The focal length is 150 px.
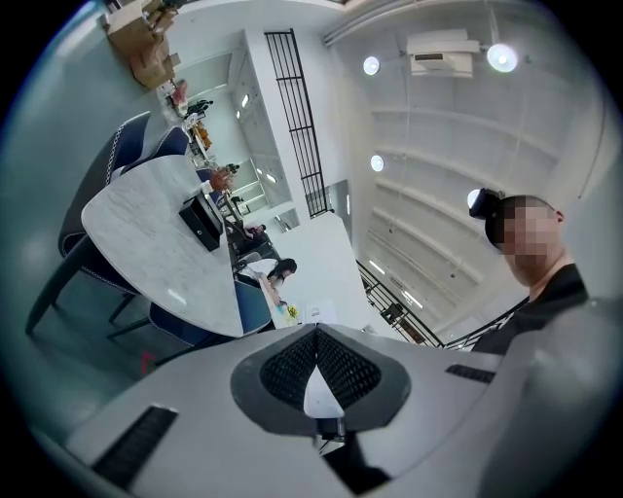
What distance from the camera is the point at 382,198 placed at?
5.746m

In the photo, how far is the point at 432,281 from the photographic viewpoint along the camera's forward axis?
5.092 m

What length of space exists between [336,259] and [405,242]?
3.699 m

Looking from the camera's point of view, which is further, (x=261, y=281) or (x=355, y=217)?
(x=355, y=217)

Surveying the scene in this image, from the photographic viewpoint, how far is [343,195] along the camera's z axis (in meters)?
5.723

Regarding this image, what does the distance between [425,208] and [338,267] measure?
12.290 feet

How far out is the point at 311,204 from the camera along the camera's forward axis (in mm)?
5225

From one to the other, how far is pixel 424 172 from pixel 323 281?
4528 mm

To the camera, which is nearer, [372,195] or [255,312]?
[255,312]

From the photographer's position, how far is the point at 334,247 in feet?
14.315

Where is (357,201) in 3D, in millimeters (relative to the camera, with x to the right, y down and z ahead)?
(1826, -2028, 5820)

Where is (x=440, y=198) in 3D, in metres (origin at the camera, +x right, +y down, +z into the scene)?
(3.936, -1.607, 3.604)

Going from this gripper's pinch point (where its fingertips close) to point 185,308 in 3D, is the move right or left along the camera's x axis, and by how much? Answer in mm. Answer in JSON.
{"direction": "left", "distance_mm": 330}

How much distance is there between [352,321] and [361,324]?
9.68 inches

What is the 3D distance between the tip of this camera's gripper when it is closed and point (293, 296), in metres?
3.609

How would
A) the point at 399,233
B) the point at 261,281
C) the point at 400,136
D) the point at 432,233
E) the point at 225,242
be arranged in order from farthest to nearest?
1. the point at 399,233
2. the point at 432,233
3. the point at 400,136
4. the point at 261,281
5. the point at 225,242

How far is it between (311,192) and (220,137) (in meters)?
4.094

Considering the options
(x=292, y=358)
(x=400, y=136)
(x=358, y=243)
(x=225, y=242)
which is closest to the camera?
(x=292, y=358)

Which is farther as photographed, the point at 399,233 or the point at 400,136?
the point at 399,233

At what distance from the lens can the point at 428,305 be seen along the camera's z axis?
5.565 m

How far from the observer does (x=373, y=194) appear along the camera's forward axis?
586.8 centimetres

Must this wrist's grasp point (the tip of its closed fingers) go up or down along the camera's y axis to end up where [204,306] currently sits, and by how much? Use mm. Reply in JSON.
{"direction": "down", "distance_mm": 121}

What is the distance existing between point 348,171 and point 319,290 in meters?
4.152

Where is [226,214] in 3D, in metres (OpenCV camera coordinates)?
(-2.007, -0.827, 3.036)

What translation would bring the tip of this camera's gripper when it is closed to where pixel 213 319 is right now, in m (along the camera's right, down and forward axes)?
(-0.323, 0.164, 0.275)

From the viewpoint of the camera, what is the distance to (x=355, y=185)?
17.393 ft

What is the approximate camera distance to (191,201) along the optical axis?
500mm
